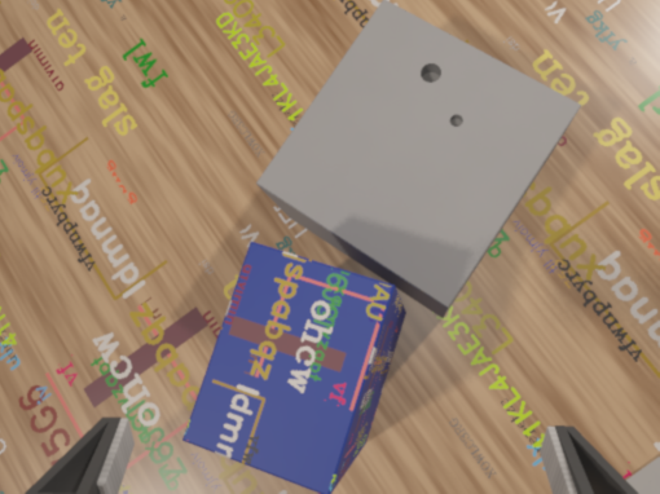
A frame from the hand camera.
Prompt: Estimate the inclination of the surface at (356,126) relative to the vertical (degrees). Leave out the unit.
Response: 90

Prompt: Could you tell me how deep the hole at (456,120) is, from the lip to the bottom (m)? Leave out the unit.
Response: 0.005

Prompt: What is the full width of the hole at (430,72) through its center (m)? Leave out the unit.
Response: 0.010

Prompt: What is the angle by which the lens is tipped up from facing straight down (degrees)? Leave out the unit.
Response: 13

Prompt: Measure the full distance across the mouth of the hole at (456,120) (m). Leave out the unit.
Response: 0.006

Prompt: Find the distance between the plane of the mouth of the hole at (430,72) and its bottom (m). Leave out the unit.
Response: 0.010

